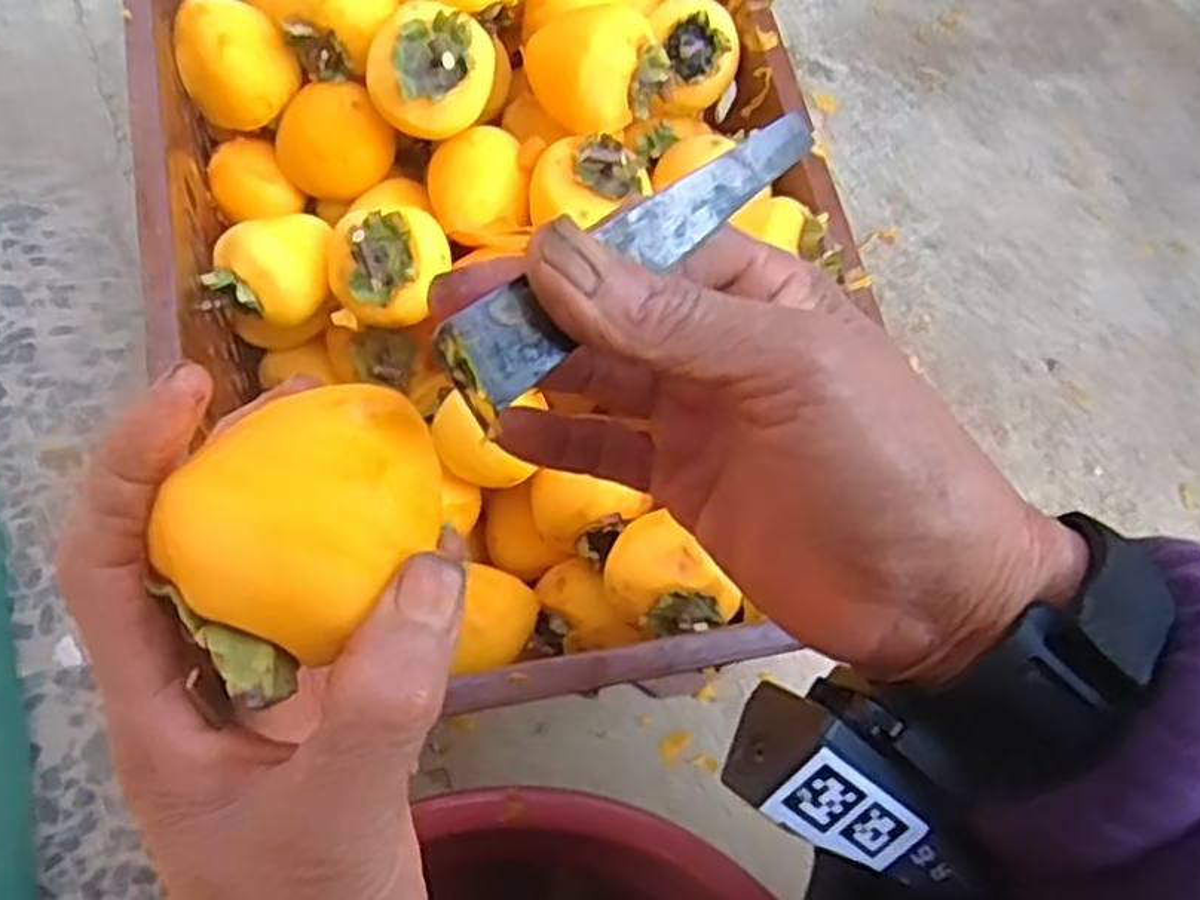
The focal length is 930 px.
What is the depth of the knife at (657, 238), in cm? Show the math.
Edges: (464, 399), (796, 111)
Actual size parallel to the image plane ≈ 10.2 cm
Size in pixels = √((796 - 464)² + (399 - 111)²) = 440 px
Depth = focal length × actual size / size in pixels = 930 × 10.2 / 440 = 21.6 cm
